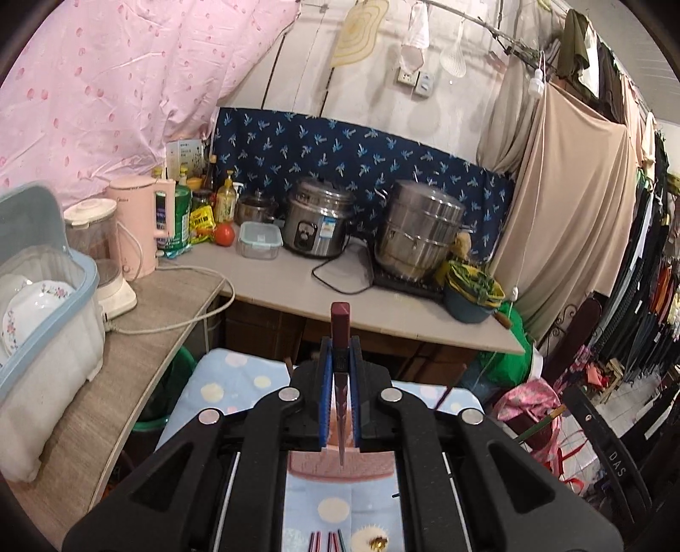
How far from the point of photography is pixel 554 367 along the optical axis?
3.407 feet

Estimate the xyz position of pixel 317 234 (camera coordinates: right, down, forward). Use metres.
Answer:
(-0.079, -0.145, 0.903)

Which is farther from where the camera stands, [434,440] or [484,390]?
[484,390]

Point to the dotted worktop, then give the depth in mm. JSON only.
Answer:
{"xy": [221, 382], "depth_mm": 456}

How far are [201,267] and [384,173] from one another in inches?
32.58

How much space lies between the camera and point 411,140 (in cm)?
100.1

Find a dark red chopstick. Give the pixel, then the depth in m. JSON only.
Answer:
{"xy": [340, 323], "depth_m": 0.103}

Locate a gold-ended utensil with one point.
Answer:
[376,542]

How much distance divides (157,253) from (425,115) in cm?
124.0

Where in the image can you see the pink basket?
(340,465)

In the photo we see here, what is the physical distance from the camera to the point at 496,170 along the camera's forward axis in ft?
3.45

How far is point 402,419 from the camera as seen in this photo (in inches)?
2.46

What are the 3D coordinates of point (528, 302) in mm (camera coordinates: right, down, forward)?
(1071, 156, 1200)

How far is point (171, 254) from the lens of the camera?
2.260 ft

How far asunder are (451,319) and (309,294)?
1.653 ft

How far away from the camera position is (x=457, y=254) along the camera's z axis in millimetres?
980

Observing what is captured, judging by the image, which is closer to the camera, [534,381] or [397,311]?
[397,311]

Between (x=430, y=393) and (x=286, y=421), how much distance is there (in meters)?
0.60

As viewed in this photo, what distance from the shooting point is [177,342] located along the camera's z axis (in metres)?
0.43

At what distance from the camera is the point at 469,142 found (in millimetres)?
1094

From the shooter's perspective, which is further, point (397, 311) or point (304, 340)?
point (304, 340)
